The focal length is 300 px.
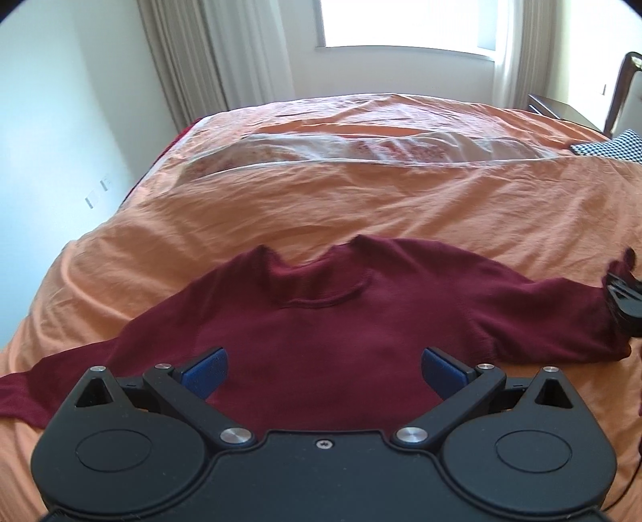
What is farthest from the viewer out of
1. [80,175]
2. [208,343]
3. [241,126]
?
[80,175]

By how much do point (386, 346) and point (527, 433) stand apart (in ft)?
0.935

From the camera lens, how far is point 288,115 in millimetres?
1072

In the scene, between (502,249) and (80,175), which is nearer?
(502,249)

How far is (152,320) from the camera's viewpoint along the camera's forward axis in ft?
1.249

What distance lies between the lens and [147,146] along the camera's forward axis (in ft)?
6.362

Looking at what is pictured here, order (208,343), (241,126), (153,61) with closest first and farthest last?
1. (208,343)
2. (241,126)
3. (153,61)

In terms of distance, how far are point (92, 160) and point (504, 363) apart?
2238 millimetres

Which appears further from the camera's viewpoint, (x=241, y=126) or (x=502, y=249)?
(x=241, y=126)

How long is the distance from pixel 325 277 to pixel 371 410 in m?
0.178

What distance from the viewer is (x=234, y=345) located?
13.83 inches

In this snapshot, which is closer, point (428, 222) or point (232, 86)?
point (428, 222)

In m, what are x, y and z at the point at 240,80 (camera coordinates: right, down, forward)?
(-0.716, -1.647, 2.027)

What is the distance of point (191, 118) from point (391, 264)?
265.1cm

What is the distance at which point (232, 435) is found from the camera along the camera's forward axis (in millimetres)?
61

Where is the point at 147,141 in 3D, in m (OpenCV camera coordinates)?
(-1.452, -1.118, 1.930)

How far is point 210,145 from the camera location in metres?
0.976

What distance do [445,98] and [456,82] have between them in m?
0.176

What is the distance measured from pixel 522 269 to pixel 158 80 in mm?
2863

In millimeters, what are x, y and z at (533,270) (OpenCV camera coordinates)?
(317, -15, 388)

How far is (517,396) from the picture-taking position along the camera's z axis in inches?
3.27

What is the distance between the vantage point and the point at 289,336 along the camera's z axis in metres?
0.344

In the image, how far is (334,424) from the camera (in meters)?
0.291
